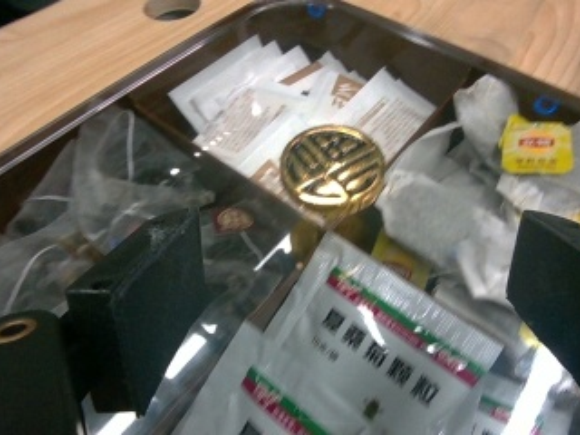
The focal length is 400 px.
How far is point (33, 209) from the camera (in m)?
0.168
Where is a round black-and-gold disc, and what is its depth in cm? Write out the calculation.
Location: (332, 158)
Opposite edges: (281, 164), (384, 172)
Size in pixels = sqrt((384 - 281)**2 + (172 - 164)**2) = 103 px
True size ~ 3.1 cm
Distance = focal length * true size / size in pixels = 400 * 3.1 / 103 = 12.0 cm
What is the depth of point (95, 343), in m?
0.065
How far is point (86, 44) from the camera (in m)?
0.313
